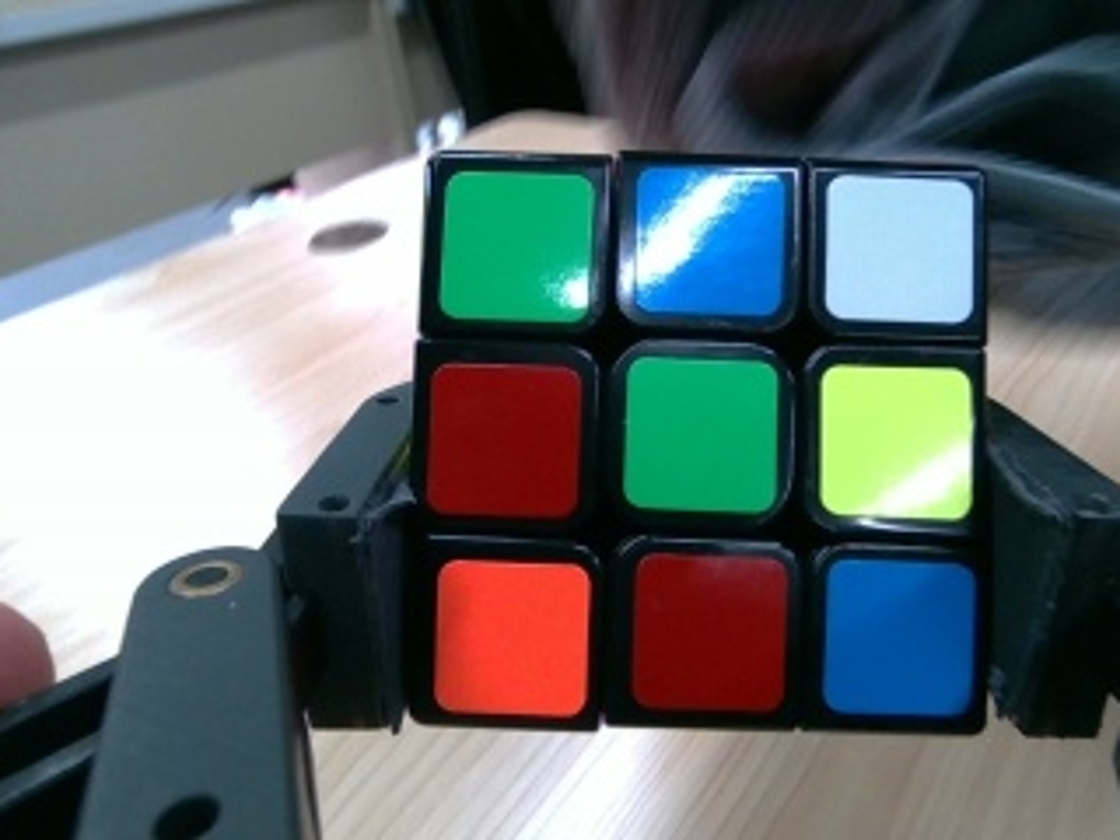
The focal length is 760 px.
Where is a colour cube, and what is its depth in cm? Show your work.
Pixel: (701, 561)
Opposite edges: (416, 439), (983, 444)
Span in pixels = √((983 − 416)² + (444 − 439)²) = 567 px
Actual span ≈ 5.9 cm
Depth = focal length × actual span / span in pixels = 760 × 5.9 / 567 = 7.9 cm
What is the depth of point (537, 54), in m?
1.465
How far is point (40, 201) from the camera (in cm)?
132.5
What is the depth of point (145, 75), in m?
1.403
